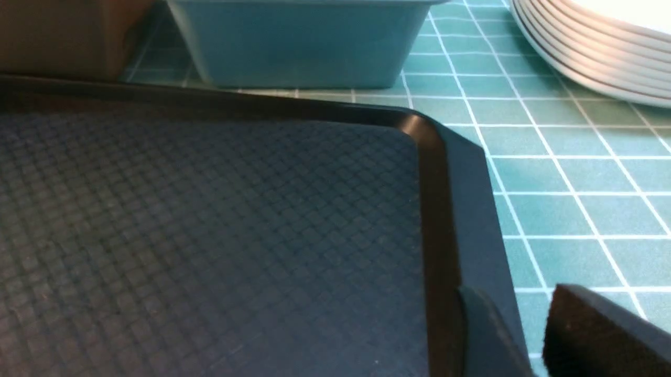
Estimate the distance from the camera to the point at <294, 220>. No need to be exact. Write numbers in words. Twenty-eight centimetres
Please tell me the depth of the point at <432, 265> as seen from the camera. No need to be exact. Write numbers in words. Twenty-six centimetres
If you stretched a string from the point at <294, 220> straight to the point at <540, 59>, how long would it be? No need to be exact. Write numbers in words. Thirty-three centimetres
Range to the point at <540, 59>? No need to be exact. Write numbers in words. Forty-seven centimetres
